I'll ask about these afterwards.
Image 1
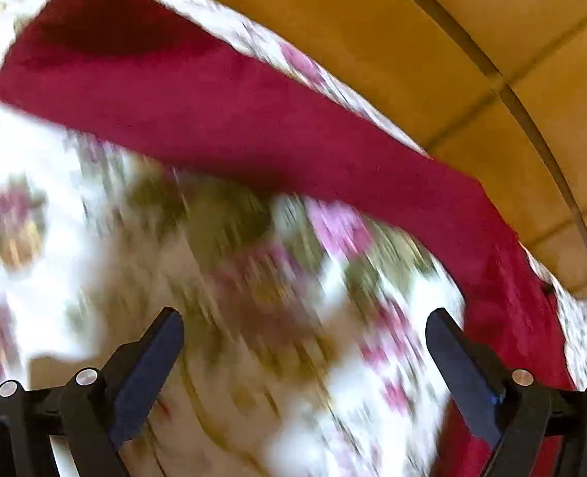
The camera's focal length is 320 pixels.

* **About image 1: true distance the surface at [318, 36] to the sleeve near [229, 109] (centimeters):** 22.1
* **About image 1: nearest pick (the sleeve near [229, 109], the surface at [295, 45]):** sleeve near [229, 109]
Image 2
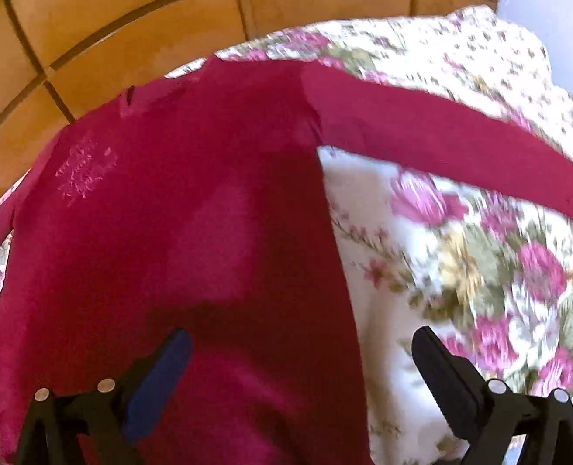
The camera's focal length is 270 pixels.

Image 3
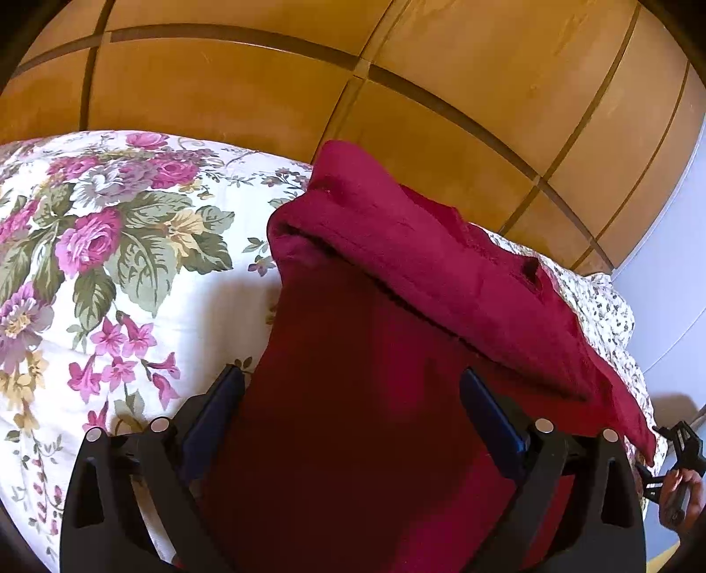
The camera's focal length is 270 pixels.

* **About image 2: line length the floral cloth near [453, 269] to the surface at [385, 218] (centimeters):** 5.9
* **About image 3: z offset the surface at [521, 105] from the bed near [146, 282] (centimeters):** 17.4
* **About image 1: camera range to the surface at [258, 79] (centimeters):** 19.8
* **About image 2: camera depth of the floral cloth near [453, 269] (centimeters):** 15.1
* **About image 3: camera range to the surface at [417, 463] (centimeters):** 10.4
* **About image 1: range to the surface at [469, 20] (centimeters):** 26.0
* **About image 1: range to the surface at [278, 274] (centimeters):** 15.8
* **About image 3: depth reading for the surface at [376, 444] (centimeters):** 10.4
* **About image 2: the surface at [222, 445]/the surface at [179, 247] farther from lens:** surface at [179, 247]
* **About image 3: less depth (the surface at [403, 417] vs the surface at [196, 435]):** surface at [196, 435]
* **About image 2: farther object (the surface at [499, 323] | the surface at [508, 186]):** surface at [508, 186]
